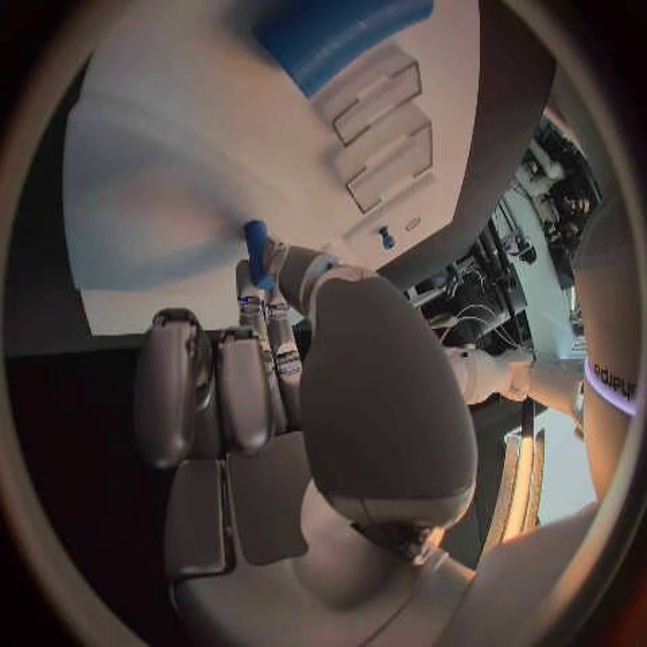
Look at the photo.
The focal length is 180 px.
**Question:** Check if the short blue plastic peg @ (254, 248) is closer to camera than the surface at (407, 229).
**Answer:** Yes.

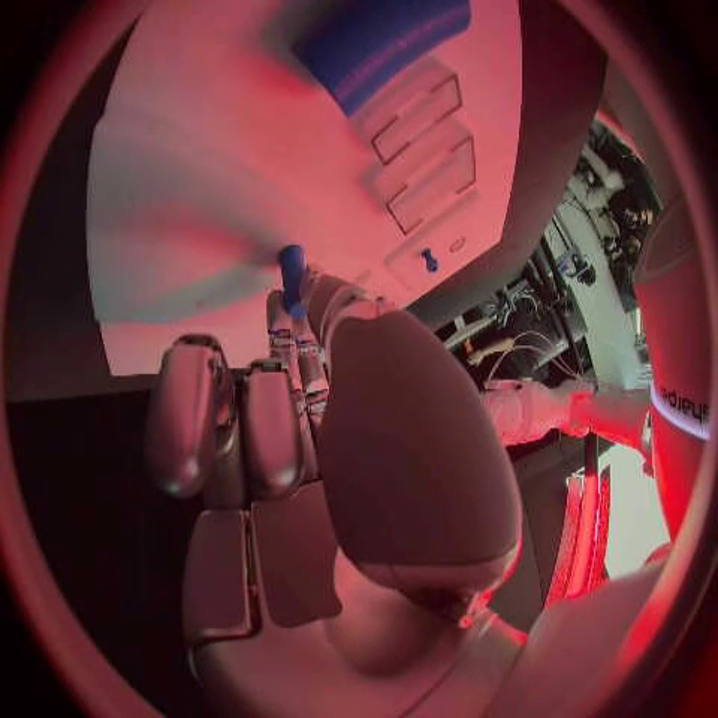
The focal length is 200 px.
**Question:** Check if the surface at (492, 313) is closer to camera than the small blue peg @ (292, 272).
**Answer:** No.

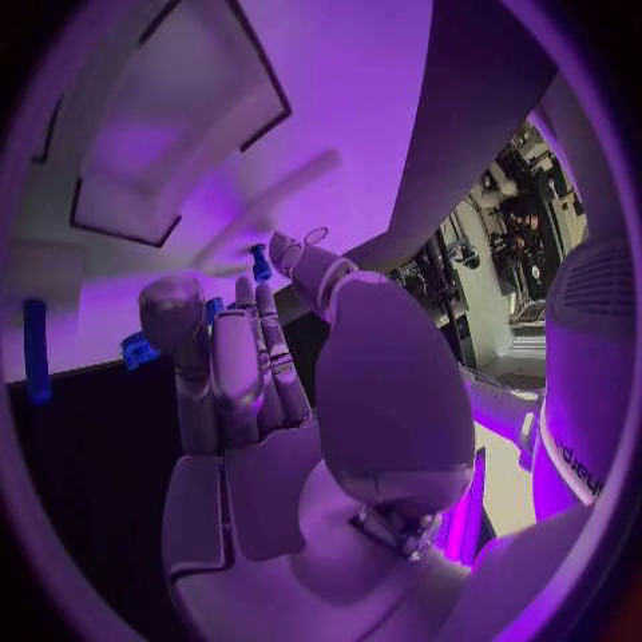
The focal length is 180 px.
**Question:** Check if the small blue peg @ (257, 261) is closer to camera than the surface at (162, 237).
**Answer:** No.

